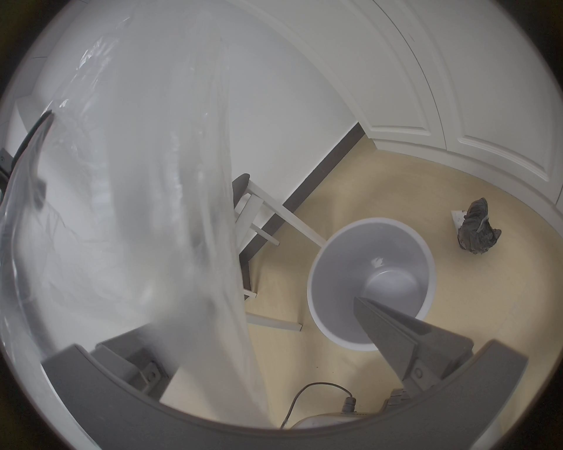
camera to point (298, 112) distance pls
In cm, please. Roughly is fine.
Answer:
68 centimeters
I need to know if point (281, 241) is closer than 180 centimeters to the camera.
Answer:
yes
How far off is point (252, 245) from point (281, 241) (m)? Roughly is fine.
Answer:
0.24 meters
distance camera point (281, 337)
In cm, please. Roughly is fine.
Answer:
54 centimeters
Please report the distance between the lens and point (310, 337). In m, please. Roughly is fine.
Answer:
0.45 meters
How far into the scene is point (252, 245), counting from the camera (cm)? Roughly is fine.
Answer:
101 centimeters
